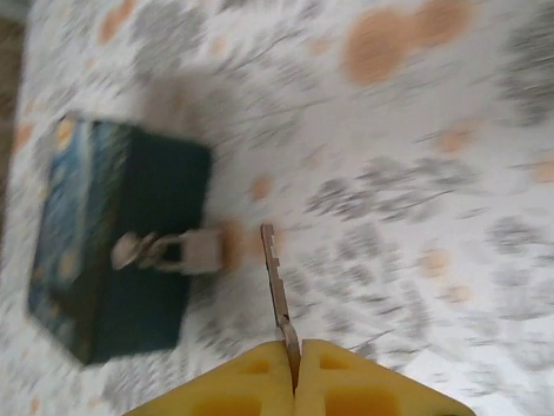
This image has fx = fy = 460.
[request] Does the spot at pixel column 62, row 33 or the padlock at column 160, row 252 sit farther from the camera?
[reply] spot at pixel column 62, row 33
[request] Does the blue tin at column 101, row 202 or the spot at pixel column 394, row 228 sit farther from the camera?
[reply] blue tin at column 101, row 202
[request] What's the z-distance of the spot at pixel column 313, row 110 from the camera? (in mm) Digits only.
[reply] 296
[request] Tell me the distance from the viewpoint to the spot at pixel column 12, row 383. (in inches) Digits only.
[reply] 23.8
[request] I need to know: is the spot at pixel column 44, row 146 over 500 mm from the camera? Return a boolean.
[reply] True
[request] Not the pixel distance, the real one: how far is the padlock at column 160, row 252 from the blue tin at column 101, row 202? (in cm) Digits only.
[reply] 5.4
